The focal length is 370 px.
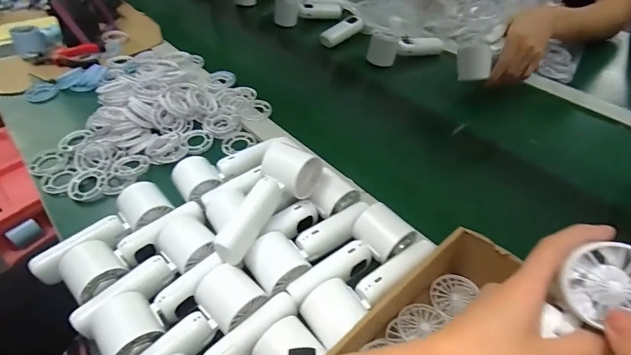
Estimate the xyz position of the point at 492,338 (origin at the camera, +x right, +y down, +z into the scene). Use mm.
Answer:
(110, 99, 232)

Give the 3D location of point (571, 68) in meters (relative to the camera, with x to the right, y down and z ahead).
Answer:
(0.481, -0.205, 0.704)

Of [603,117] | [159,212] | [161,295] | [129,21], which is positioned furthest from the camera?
[129,21]

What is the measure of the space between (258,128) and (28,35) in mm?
593

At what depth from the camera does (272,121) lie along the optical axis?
0.636 metres

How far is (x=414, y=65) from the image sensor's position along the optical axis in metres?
0.790

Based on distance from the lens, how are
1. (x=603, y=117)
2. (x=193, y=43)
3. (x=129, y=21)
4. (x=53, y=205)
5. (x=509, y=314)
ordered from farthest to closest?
(x=193, y=43)
(x=129, y=21)
(x=603, y=117)
(x=53, y=205)
(x=509, y=314)

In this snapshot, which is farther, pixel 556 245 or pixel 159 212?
pixel 159 212

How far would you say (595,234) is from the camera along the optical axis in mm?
250

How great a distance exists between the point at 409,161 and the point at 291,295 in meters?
0.362

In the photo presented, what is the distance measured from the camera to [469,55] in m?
0.629

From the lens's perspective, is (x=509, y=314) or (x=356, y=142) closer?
(x=509, y=314)

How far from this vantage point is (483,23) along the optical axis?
774mm

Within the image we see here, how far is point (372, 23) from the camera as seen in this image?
847mm

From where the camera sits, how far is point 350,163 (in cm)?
64.4

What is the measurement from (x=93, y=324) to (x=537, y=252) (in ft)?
1.271

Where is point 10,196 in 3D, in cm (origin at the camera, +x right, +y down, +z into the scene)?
(-70.2, 4.3, 86.3)

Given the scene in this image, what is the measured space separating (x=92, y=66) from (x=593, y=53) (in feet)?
3.420

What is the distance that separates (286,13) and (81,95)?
476mm

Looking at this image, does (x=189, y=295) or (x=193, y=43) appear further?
(x=193, y=43)

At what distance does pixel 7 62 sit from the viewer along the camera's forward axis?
79.0cm

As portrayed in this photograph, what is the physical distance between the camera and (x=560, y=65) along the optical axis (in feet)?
2.321

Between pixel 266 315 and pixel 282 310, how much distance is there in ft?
0.053
